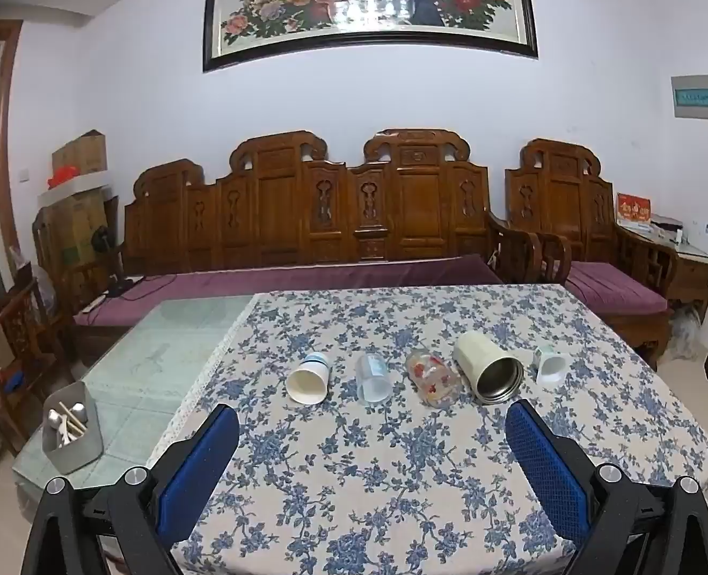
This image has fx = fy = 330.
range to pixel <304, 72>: 144.3 cm
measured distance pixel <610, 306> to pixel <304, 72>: 178.1 cm
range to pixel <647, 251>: 115.1 cm
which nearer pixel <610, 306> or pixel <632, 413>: pixel <632, 413>
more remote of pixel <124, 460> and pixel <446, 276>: pixel <446, 276>
